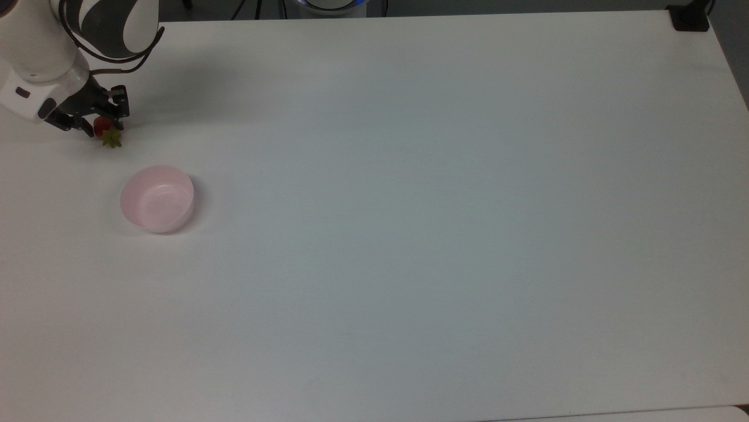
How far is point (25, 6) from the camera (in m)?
0.623
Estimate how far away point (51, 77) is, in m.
0.719
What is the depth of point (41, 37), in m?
0.661
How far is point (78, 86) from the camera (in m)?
0.765
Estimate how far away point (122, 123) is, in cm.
94.2
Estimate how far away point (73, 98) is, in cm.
78.7
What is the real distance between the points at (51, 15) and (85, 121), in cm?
27.9
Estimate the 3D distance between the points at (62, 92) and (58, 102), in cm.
2.0
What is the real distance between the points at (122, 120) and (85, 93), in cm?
14.5
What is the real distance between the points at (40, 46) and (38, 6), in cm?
4.9
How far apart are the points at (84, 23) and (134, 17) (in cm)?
6.4
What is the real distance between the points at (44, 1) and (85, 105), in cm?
18.5
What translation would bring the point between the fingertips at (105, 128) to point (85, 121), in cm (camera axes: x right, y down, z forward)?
-1.9, -0.7, -3.3
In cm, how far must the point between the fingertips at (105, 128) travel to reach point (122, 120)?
4.0
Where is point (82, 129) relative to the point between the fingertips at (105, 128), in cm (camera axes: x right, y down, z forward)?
-2.1, 0.7, -3.8
